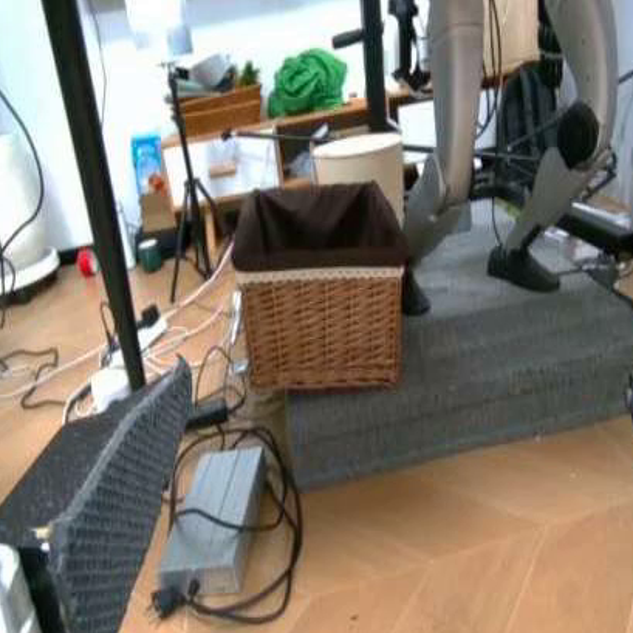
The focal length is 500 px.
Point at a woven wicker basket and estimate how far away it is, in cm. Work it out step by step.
Pixel: (322, 327)
Opposite edges: (246, 328), (400, 328)
Span in pixels = 400 - 246 = 154 px
Actual span ~ 28.8 cm
Depth = focal length * actual span / span in pixels = 500 * 28.8 / 154 = 93.5 cm
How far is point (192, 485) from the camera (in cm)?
95.4
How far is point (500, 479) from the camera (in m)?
0.931
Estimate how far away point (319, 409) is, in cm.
96.7
